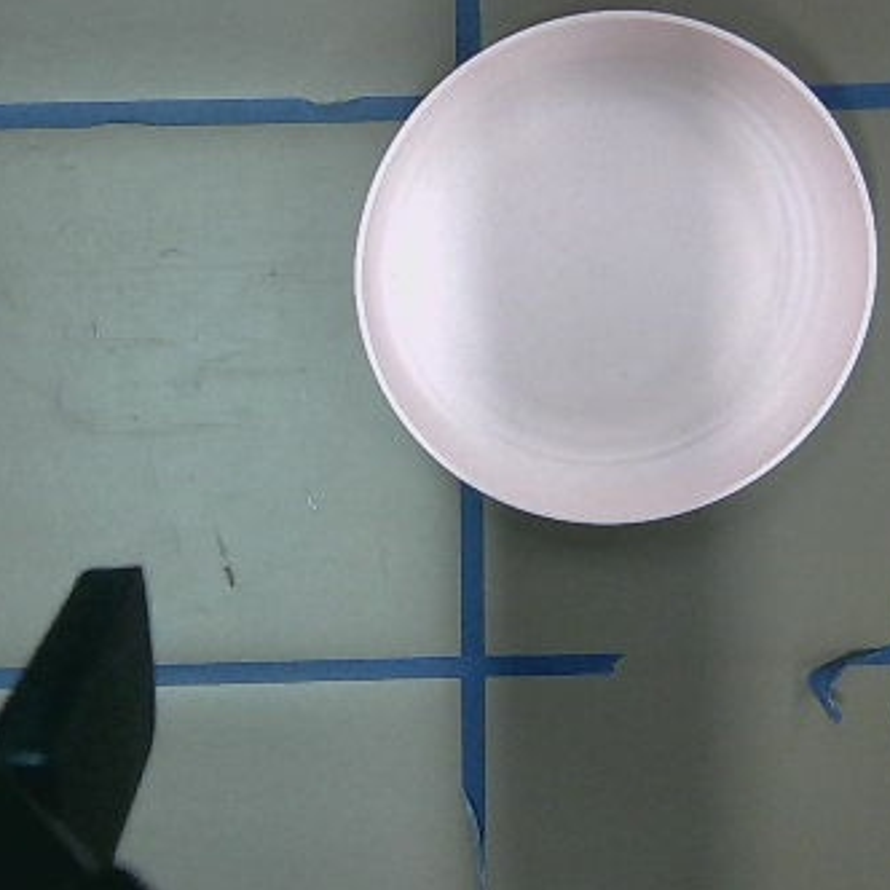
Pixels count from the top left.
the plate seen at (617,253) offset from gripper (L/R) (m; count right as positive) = 0.05
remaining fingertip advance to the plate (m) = 0.34
